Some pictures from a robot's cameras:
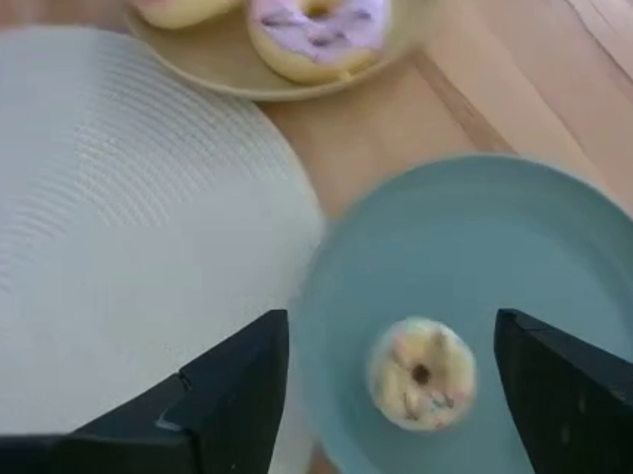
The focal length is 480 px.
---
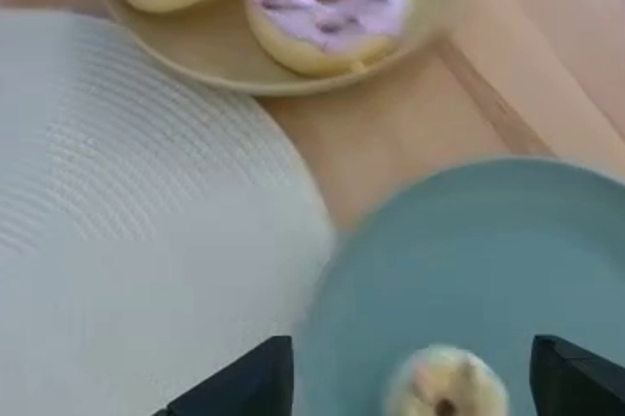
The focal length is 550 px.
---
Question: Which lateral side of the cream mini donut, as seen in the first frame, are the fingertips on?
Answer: left

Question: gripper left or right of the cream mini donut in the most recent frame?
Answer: left

